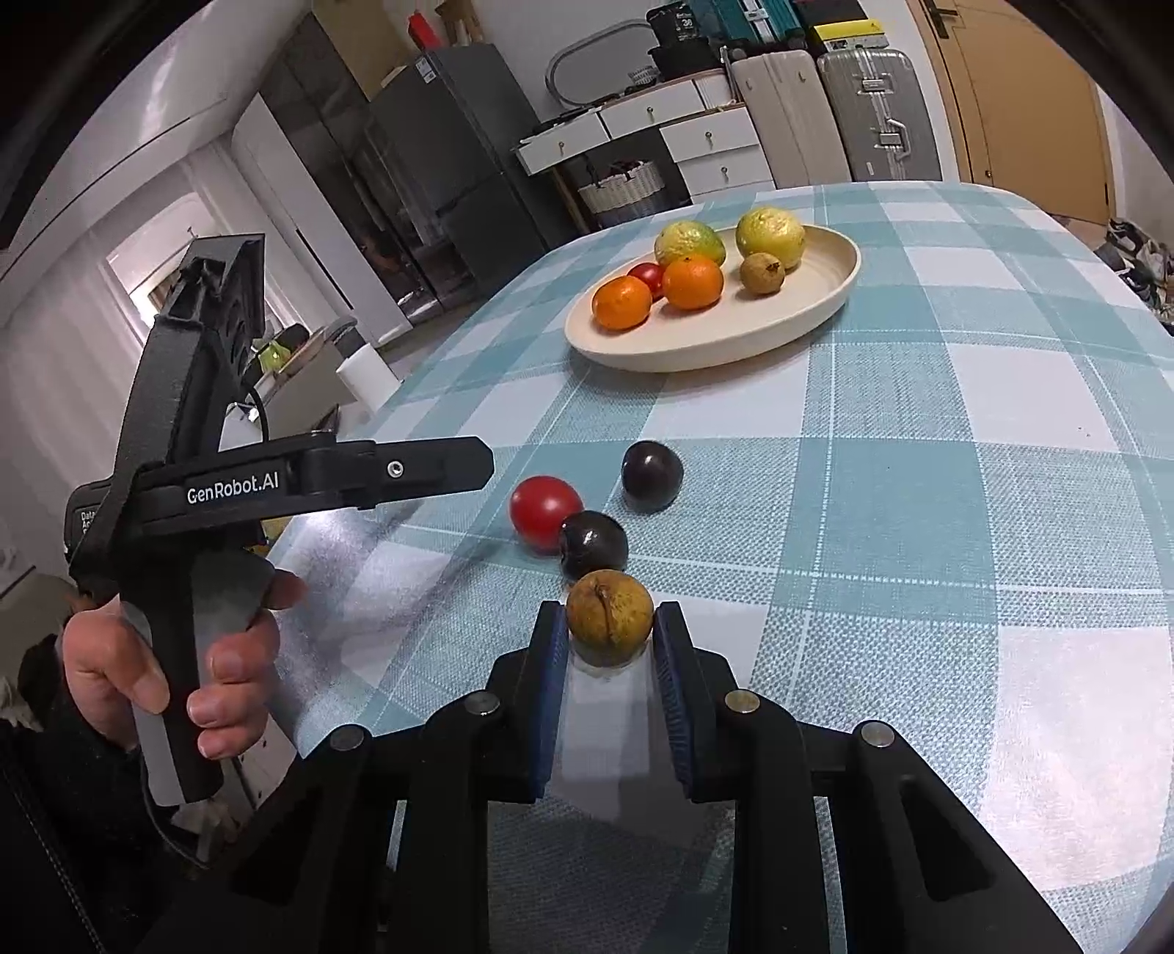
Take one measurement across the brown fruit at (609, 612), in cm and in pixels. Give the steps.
Real span: about 3.0 cm
Edge pixels: (609, 569), (609, 665)
Apparent span = 665 - 569 = 96 px
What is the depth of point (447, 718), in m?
0.07
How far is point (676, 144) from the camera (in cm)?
141.4
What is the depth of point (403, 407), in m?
0.43
